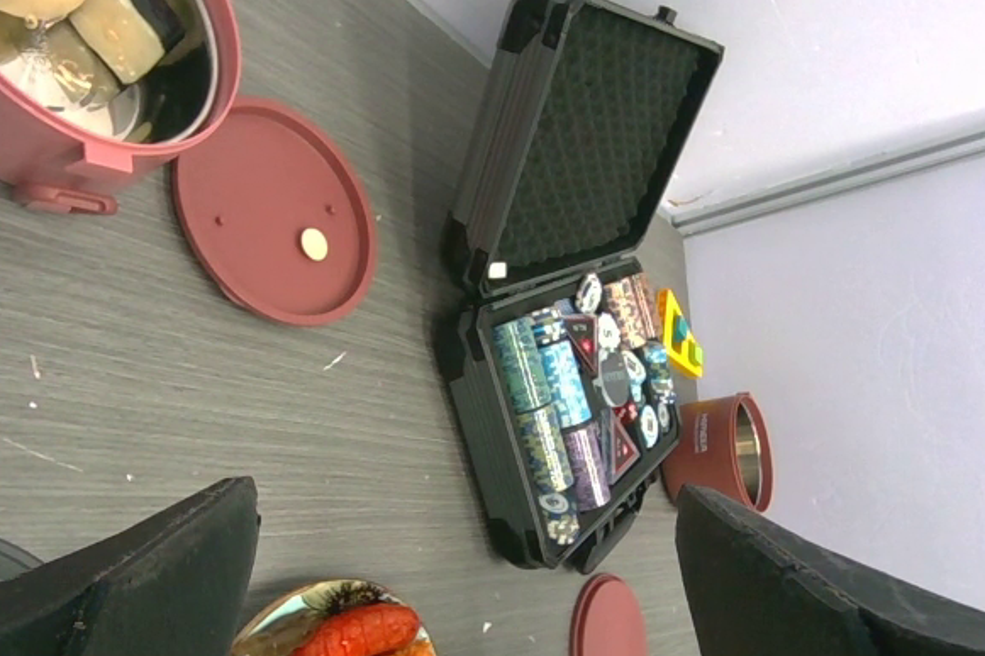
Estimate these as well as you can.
Query: Going sideways from the right border of the picture to the sushi roll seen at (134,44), would the path cross the sausage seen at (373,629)'s horizontal position?
Result: Yes
Query: Which has less clearance from the photo's top edge, the red lid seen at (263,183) or the sushi roll?
Result: The sushi roll
Query: To line the sausage up horizontally with the sushi roll in the image, which way should it not slide, left or right?
Result: Right
